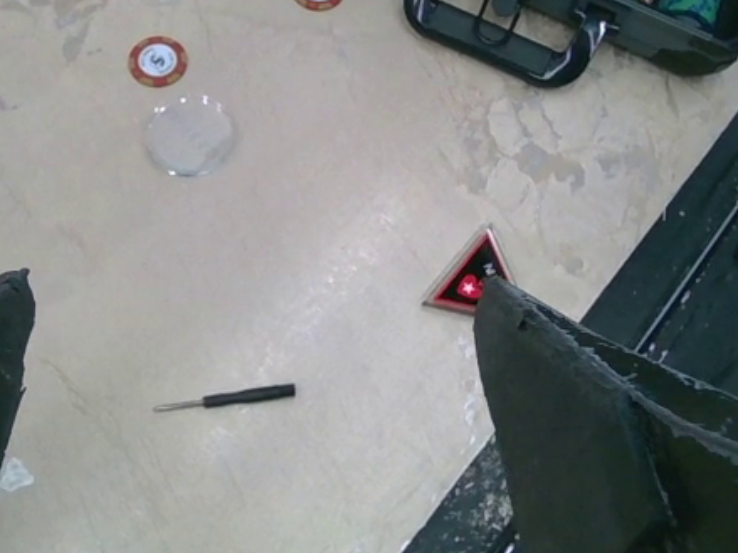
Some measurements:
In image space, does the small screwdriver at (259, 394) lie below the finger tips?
Yes.

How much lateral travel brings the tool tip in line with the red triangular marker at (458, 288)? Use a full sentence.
Measured sideways from the fingers, the position of the red triangular marker at (458, 288) is 4.3 in right.

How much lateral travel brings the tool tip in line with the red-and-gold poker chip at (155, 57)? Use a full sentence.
Measured sideways from the fingers, the position of the red-and-gold poker chip at (155, 57) is 3.4 in left.

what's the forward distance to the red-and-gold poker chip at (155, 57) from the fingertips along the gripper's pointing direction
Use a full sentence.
The fingertips would draw level with the red-and-gold poker chip at (155, 57) after a forward move of 12.3 in.

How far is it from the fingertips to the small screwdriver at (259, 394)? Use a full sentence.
From the fingertips, the distance to the small screwdriver at (259, 394) comes to 11.2 in.

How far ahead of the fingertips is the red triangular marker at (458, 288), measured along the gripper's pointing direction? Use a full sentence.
Ignoring sideways offset, the red triangular marker at (458, 288) is ahead of the fingertips along the gripper's pointing direction by 6.4 in.

